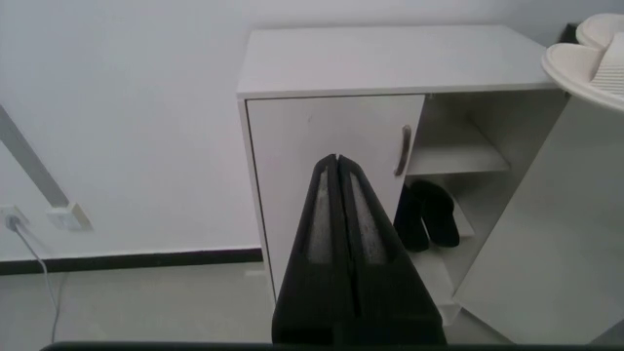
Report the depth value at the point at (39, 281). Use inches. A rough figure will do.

Approx. 41 inches.

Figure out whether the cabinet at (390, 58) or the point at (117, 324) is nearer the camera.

The cabinet at (390, 58).

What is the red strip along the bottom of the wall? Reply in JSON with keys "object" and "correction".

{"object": "baseboard", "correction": "The strip is black, not red."}

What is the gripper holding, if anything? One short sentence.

The gripper isn't holding anything.

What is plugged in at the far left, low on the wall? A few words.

A white plug with a cord

